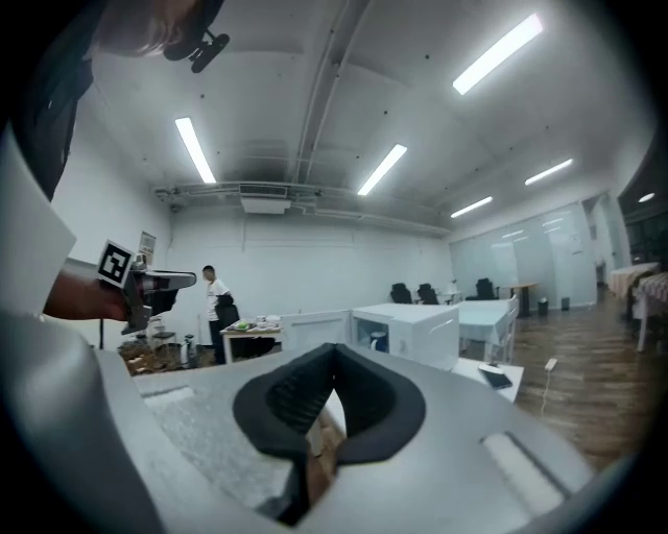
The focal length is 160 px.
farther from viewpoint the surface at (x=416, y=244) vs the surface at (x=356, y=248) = the surface at (x=416, y=244)
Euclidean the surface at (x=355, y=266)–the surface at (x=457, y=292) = 2.77 meters
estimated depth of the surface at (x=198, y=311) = 2.79 meters
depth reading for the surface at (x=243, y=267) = 3.25 meters
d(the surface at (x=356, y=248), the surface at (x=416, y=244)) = 2.38 meters
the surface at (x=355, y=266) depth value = 4.12 meters
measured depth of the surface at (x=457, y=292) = 3.37 meters
